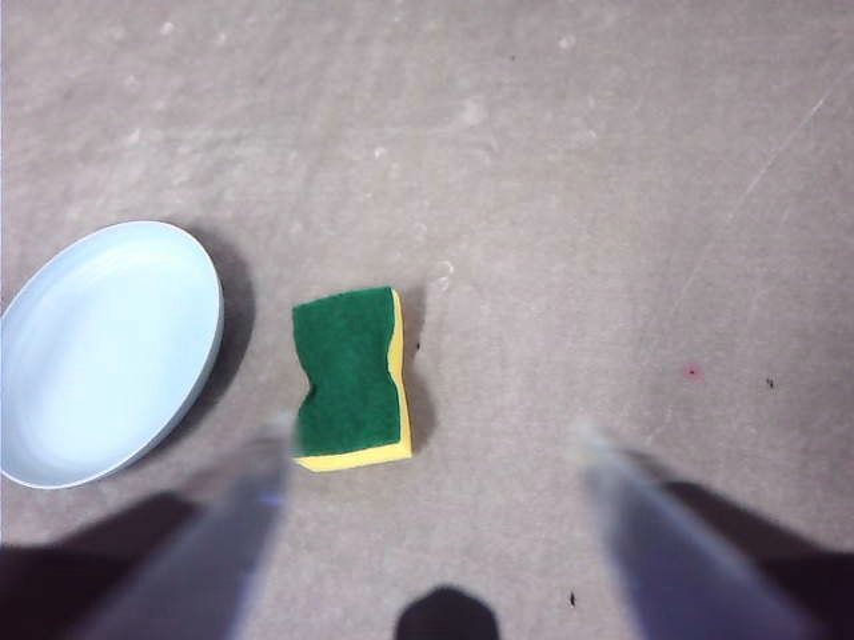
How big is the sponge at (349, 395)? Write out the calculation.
True span ~ 10.3 cm
Edge pixels: (342, 294), (354, 465)
Span in the image = sqrt((354 - 342)**2 + (465 - 294)**2) = 171 px
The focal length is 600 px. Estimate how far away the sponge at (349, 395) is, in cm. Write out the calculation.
Depth = focal length * true span / span in the image = 600 * 10.3 / 171 = 36.1 cm
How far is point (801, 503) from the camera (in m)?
0.29
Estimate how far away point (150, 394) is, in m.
0.42
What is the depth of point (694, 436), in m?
0.31
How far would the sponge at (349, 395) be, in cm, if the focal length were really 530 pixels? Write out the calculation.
Depth = focal length * true span / span in the image = 530 * 10.3 / 171 = 31.9 cm
